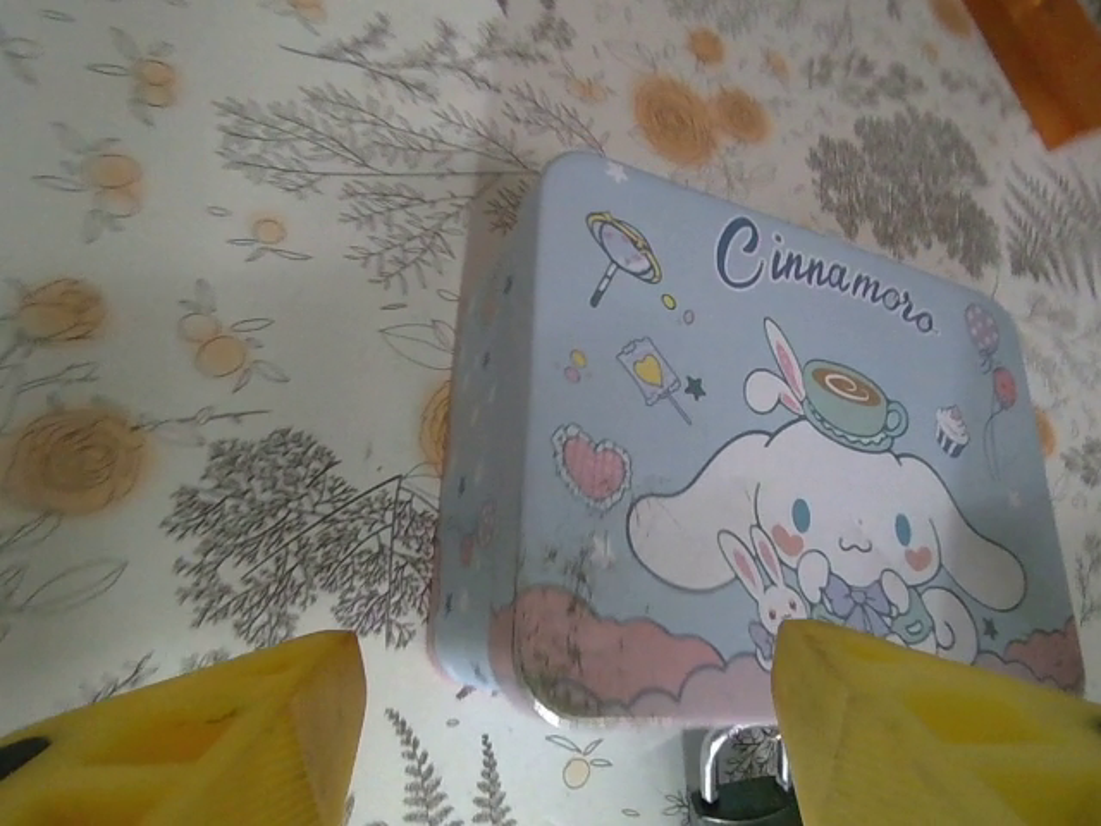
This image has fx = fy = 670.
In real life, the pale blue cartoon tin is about 18 cm long.
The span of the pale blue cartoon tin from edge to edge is 13 cm.
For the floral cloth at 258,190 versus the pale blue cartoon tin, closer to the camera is the pale blue cartoon tin.
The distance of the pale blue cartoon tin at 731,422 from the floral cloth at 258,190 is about 16 cm.
